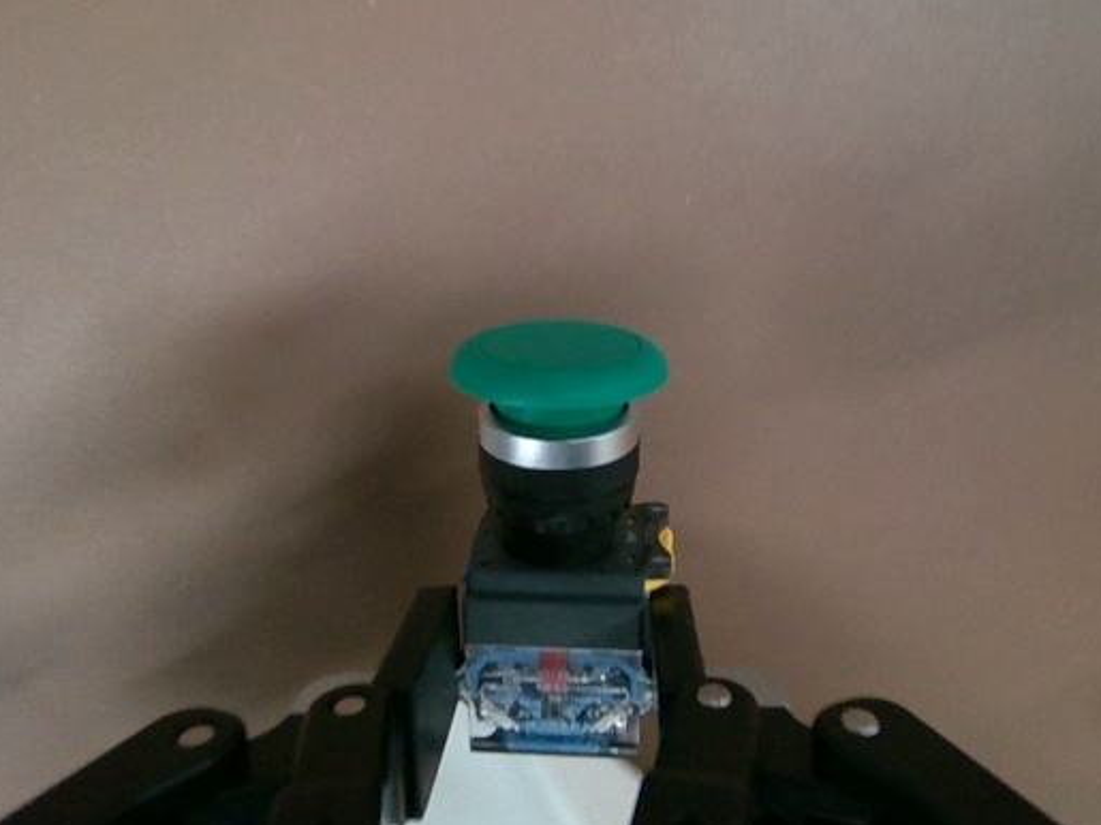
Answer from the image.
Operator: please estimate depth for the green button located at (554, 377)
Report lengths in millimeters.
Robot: 137
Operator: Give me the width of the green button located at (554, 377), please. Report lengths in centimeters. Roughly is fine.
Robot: 4
